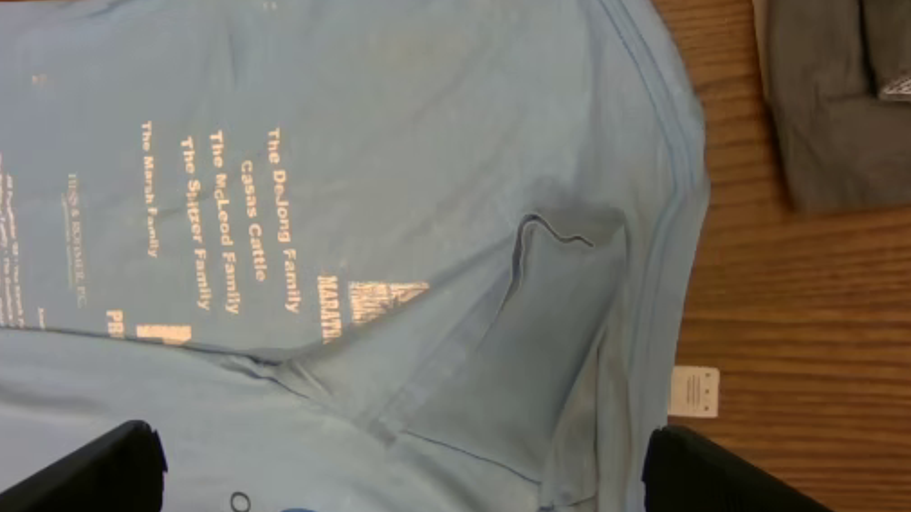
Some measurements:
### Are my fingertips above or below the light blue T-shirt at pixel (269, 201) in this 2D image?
Below

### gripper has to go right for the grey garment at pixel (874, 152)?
Yes

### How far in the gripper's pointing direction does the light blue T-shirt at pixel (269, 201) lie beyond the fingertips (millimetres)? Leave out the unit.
262

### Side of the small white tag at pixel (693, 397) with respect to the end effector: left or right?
right

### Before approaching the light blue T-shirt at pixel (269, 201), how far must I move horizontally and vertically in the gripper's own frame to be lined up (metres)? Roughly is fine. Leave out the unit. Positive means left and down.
[0.08, 0.05]

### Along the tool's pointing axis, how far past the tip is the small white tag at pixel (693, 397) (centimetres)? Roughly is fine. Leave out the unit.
17

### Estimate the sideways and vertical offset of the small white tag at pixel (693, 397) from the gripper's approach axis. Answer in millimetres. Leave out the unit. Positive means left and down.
[-151, 129]

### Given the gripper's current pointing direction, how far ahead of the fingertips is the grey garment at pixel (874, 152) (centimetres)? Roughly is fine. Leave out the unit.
16

